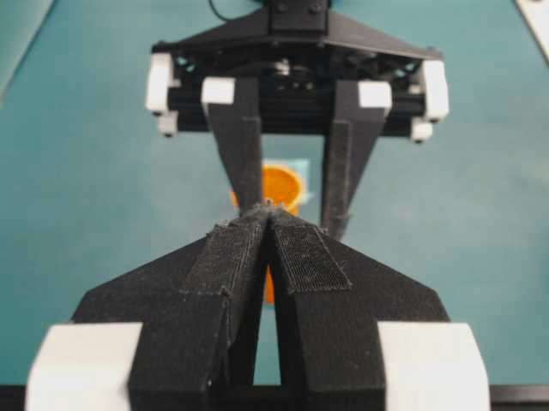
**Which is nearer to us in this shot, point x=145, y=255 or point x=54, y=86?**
Point x=145, y=255.

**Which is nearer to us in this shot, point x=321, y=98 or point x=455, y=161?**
Point x=321, y=98.

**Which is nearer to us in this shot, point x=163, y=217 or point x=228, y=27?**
Point x=228, y=27.

